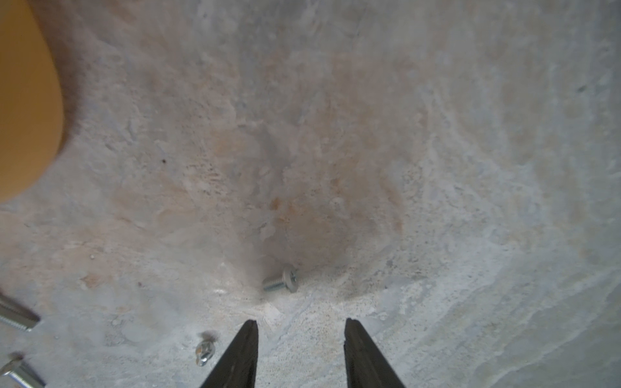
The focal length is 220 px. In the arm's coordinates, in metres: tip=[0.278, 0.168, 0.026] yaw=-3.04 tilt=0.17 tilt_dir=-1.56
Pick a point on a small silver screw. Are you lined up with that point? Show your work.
Small silver screw: pixel (205, 349)
Spot straight below the gripper: (301, 303)
Gap right in the image ≈ -0.052 m
Gap up in the image ≈ -0.027 m
Image right, in the arm's axes = (cos(yaw), sin(yaw)) = (cos(-3.04), sin(-3.04)) = (-0.995, -0.101)
Image up, in the arm's axes = (-sin(yaw), cos(yaw)) = (0.101, -0.995)
Move = gap right × image right + gap up × image up = -0.052 × (-0.995, -0.101) + (-0.027) × (0.101, -0.995) = (0.049, 0.032) m
New position = tip + move = (0.278, 0.168) + (0.049, 0.032) = (0.327, 0.200) m
Distance to move = √(0.049² + 0.032²) = 0.059 m
Lined up (within 0.02 m)? 0.059 ≥ 0.02, so no
